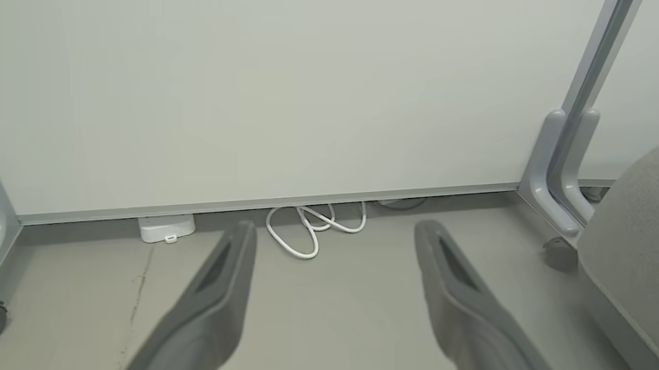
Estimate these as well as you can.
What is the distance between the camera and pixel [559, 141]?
33.0 inches.
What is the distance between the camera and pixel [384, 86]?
26.7 inches.
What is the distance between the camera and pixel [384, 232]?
32.5 inches.
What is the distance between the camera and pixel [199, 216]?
33.0 inches.
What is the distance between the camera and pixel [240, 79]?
24.8 inches.
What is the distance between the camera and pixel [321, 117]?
27.1 inches.
